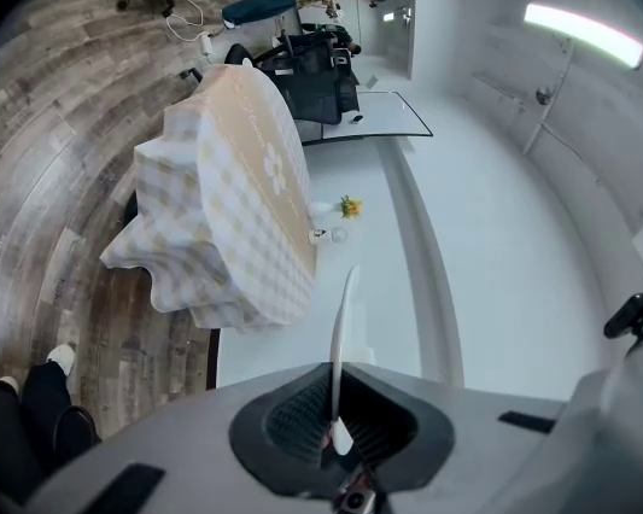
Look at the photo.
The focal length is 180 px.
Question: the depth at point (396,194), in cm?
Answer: Roughly 131.0 centimeters from the viewpoint.

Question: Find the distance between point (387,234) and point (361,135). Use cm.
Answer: Somewhere around 82.1 centimeters.

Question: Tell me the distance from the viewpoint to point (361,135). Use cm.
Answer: I'd estimate 127.0 centimeters.

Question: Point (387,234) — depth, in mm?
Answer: About 1158 millimeters from the camera.

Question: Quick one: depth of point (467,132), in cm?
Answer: It's about 141.6 centimeters away.

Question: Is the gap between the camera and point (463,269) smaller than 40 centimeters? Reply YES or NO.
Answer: NO

